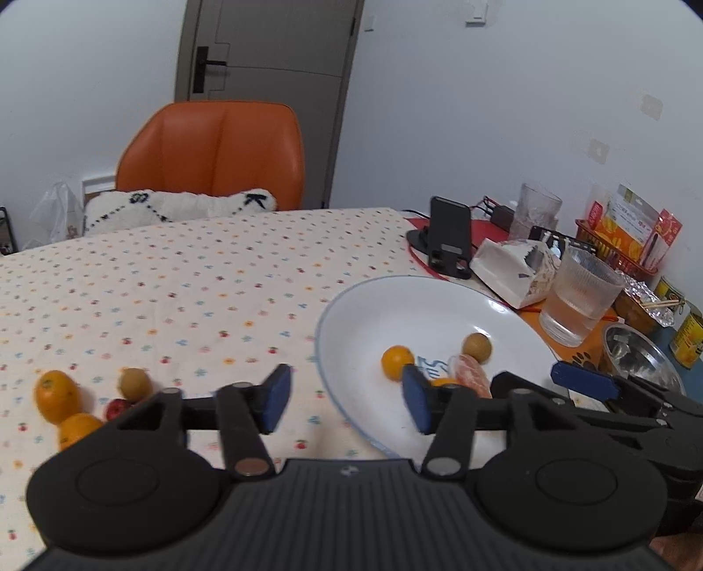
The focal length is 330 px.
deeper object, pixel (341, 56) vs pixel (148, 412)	Pixel (341, 56).
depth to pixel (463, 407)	8.7 cm.
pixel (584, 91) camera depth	54.0 cm.
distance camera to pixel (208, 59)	111.1 cm.
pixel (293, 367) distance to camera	24.5 cm.
